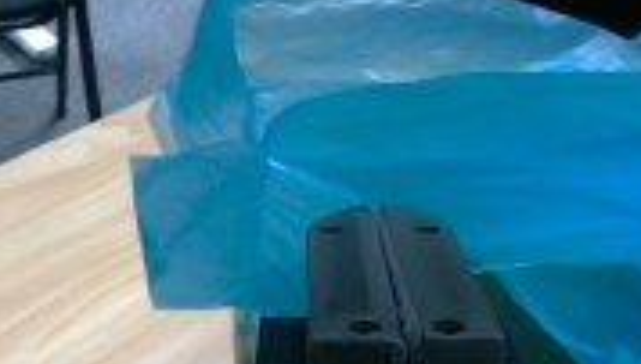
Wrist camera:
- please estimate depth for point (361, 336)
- Point (361, 336) lies at roughly 7.8 centimetres from the camera.
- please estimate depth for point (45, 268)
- Point (45, 268) lies at roughly 43.9 centimetres from the camera.
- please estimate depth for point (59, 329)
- Point (59, 329) lies at roughly 40.5 centimetres from the camera.
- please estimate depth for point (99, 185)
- Point (99, 185) lies at roughly 50.1 centimetres from the camera.
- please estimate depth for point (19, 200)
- Point (19, 200) lies at roughly 48.1 centimetres from the camera.
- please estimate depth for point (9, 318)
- Point (9, 318) lies at roughly 40.6 centimetres from the camera.
